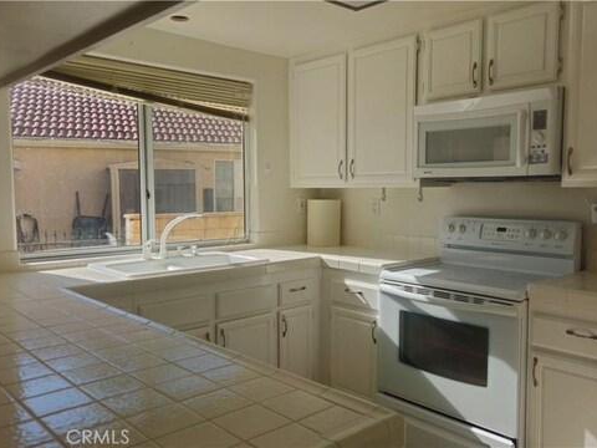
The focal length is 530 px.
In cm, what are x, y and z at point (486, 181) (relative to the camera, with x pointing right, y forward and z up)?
(101, 282, 23)

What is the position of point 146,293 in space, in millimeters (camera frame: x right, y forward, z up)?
(-681, 2364, -309)

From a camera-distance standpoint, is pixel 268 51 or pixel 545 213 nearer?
pixel 545 213

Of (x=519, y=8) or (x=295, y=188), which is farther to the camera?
(x=295, y=188)

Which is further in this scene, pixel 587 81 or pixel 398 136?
pixel 398 136

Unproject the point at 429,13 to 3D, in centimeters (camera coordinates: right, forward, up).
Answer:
(67, 269, 108)

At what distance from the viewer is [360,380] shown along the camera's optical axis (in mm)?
2920

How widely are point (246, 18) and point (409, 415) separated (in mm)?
2171

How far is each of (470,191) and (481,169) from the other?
1.49ft

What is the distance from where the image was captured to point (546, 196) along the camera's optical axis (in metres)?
2.65

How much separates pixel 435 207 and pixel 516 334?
3.64 feet

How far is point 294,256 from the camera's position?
3.06 meters

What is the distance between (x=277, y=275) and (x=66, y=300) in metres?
1.36

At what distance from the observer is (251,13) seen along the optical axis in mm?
2651

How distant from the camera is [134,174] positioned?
3.02 metres

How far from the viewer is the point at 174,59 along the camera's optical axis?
9.99 ft

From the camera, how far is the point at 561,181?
2.38 meters

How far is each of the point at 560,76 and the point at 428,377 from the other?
1.50 meters

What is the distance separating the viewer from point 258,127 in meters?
3.49

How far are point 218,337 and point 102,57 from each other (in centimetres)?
158

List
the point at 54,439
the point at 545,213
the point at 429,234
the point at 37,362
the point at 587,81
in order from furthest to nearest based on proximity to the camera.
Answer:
the point at 429,234, the point at 545,213, the point at 587,81, the point at 37,362, the point at 54,439

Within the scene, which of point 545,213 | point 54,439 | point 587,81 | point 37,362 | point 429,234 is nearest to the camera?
point 54,439

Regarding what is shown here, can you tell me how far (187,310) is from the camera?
2.51m
